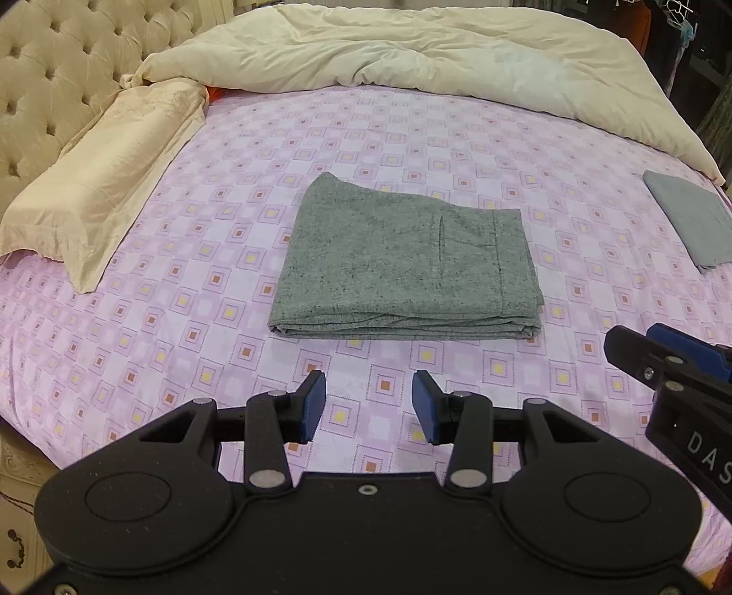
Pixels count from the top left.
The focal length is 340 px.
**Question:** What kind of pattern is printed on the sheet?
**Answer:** Small nested squares

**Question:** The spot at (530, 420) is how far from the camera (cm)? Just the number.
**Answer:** 8.4

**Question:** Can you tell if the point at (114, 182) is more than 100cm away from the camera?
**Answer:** No.

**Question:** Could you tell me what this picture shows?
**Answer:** A black two-fingered gripper points at a folded grey cloth on a bed with a patterned sheet, with cream bedding around the edges and another grey cloth at the right.

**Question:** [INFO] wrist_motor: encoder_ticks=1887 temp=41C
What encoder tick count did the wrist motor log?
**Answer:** The wrist motor logged 1887 encoder ticks.

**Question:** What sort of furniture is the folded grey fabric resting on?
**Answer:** A bed

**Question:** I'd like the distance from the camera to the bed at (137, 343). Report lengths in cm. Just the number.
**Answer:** 37.7

